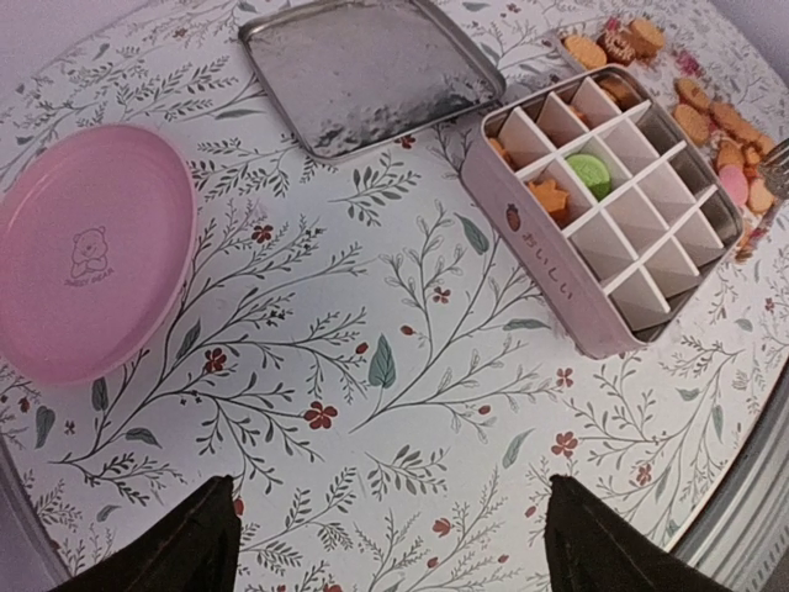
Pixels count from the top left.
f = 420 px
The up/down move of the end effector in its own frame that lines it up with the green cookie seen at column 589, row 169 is 1.9 inches up.
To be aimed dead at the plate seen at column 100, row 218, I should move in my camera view up.
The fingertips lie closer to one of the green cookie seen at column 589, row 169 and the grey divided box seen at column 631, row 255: the grey divided box.
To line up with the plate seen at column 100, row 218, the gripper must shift left.
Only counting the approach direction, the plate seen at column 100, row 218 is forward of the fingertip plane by 7.7 inches.
